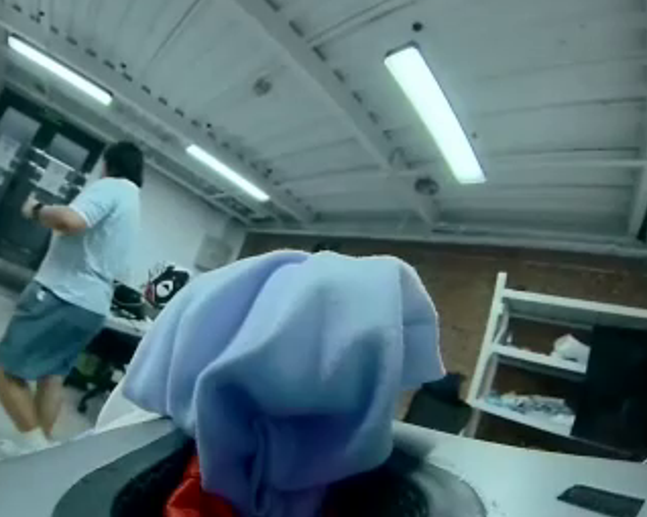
**Question:** please estimate depth for pixel x=353, y=220
I need it in metres.
**Answer:** Approximately 4.38m.

**Question:** Tell me which of pixel x=35, y=182 and pixel x=234, y=226 sits nearer to the lens.
**Answer:** Pixel x=35, y=182.

**Question:** between pixel x=212, y=241 and pixel x=64, y=326 which is further from camera
**Answer:** Pixel x=212, y=241.

**Question:** distance from camera to pixel x=88, y=231, in metres?
**Answer:** Approximately 0.96m.

